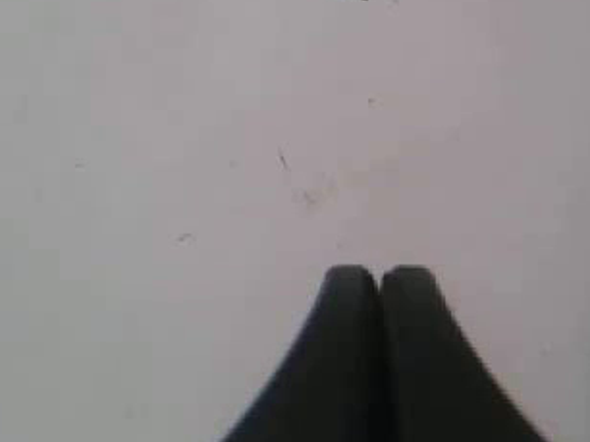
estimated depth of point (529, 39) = 27.7 cm.
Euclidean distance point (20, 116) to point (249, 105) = 7.3 cm.
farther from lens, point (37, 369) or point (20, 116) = Point (20, 116).
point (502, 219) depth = 24.5 cm.
